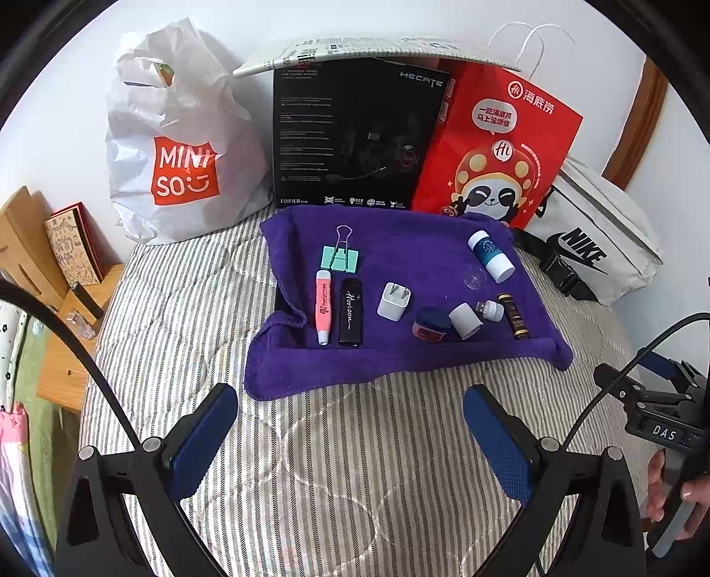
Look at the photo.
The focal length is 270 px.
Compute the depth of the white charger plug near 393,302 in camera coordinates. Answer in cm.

It's about 27.3 cm away.

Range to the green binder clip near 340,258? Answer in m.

About 0.317 m.

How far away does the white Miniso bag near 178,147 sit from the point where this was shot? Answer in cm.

Approximately 21.0 cm.

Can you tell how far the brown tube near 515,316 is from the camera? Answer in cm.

Looks like 30.8 cm.

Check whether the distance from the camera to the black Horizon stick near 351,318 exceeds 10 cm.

Yep

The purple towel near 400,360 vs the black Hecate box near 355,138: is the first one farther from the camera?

Nope

